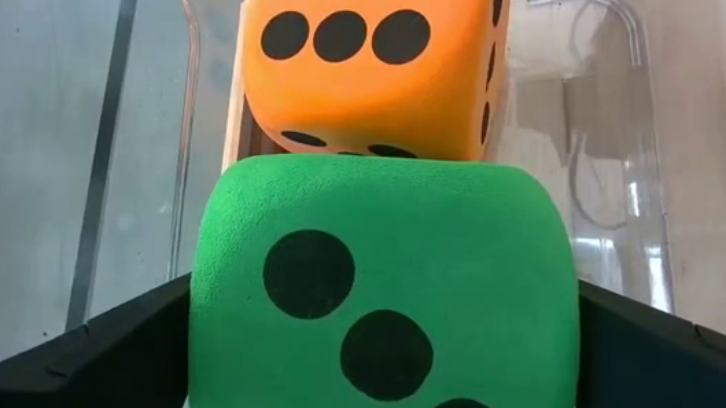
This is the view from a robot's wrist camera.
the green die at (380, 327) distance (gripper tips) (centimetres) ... 2.6
